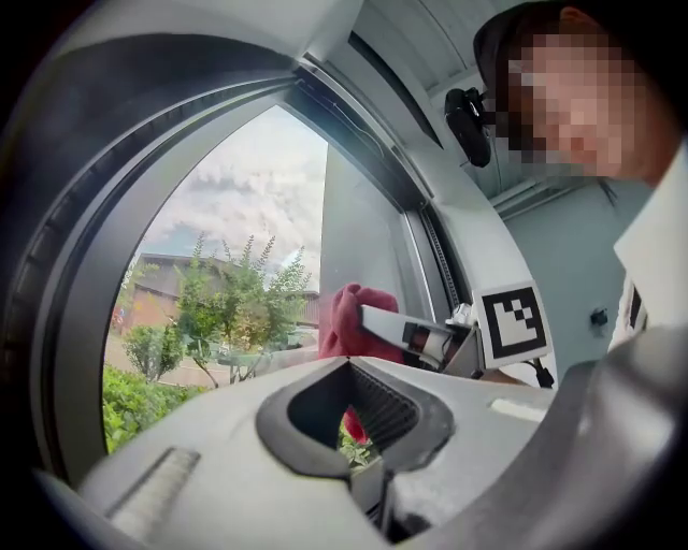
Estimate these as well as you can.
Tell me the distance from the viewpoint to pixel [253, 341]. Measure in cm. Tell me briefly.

The scene depth at pixel [253, 341] is 204.3 centimetres.

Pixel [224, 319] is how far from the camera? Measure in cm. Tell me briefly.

The photo places pixel [224, 319] at a depth of 183.3 centimetres.

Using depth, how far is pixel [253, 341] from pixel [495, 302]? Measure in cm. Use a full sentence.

The segment joining pixel [253, 341] and pixel [495, 302] has a length of 258.0 centimetres.

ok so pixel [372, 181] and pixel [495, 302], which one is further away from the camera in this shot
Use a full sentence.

In this photo, of pixel [372, 181] and pixel [495, 302], the more distant one is pixel [372, 181].

